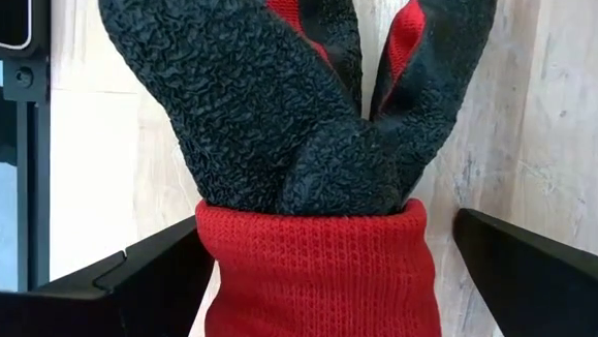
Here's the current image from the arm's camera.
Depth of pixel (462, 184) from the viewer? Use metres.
0.108 m

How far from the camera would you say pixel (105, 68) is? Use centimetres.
14.0 cm

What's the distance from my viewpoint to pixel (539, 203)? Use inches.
4.1 in

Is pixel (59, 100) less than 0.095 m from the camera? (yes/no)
no

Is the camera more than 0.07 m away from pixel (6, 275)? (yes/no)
yes

